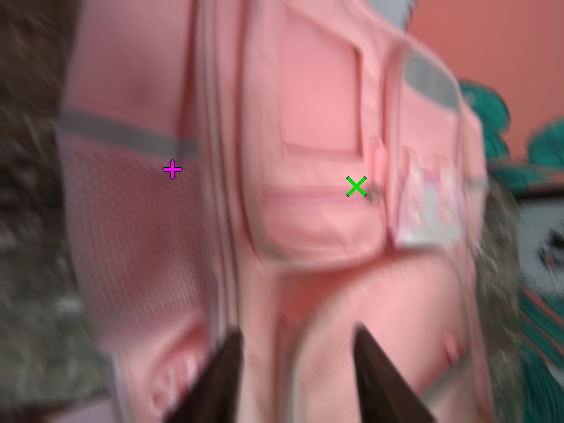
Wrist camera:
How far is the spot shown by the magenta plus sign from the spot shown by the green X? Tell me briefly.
They're about 0.112 meters apart.
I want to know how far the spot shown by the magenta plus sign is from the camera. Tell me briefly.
0.117 meters, roughly.
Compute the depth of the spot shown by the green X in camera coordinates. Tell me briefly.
That's 0.160 meters.
